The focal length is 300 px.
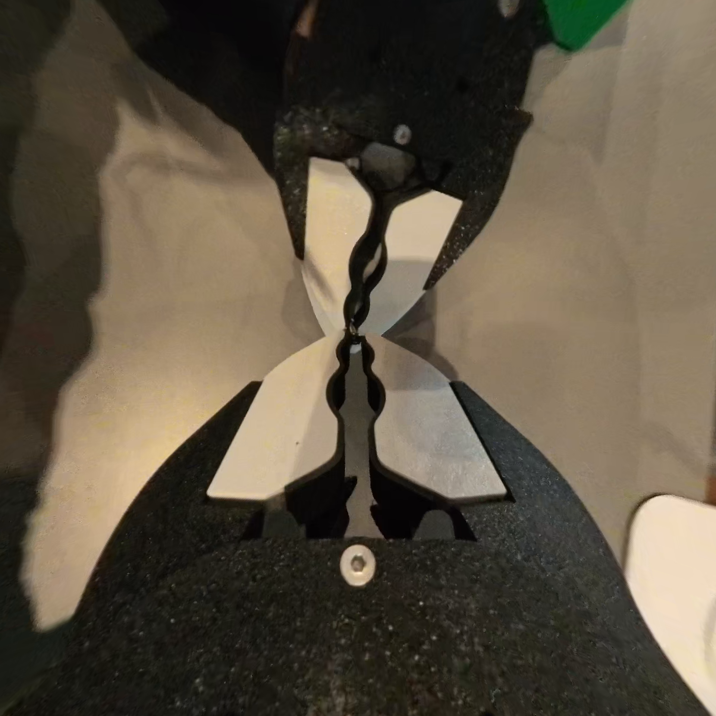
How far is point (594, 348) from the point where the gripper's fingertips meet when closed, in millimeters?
186

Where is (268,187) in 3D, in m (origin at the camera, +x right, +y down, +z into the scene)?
(-0.053, -0.101, 0.179)

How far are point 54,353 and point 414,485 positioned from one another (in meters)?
0.187

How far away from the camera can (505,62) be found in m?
0.097

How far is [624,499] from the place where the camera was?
0.686ft

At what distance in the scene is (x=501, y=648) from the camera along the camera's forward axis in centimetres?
4.0

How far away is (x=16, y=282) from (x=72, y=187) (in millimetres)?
56

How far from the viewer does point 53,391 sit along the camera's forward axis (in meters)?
0.148

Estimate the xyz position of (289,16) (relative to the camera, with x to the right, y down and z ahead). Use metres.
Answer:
(-0.042, -0.211, 0.185)

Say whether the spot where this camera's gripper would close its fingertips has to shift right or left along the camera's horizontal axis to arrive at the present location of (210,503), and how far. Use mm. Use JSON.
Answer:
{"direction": "left", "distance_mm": 30}

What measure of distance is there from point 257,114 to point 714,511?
412 millimetres

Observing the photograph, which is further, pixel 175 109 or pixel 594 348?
pixel 594 348

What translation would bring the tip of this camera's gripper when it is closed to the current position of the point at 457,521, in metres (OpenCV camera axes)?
(0.020, 0.042, -0.083)

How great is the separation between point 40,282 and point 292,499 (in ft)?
0.600

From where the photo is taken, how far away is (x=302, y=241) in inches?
5.19

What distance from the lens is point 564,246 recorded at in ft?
0.719

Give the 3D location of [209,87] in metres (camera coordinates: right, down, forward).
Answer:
(-0.087, -0.158, 0.176)

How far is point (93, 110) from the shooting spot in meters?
0.162

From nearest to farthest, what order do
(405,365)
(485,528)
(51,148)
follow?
(485,528) < (405,365) < (51,148)

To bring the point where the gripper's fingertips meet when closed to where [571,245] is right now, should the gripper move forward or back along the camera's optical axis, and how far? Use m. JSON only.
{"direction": "forward", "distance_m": 0.077}

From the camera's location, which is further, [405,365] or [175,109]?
[175,109]

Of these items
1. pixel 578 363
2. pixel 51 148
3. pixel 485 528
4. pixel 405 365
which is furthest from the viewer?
pixel 578 363

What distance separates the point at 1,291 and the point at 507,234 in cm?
29.1

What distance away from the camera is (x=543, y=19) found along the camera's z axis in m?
0.092

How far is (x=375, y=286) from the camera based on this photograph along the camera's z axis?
0.471ft

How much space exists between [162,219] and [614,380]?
31.2 centimetres

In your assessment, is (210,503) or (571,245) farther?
(571,245)
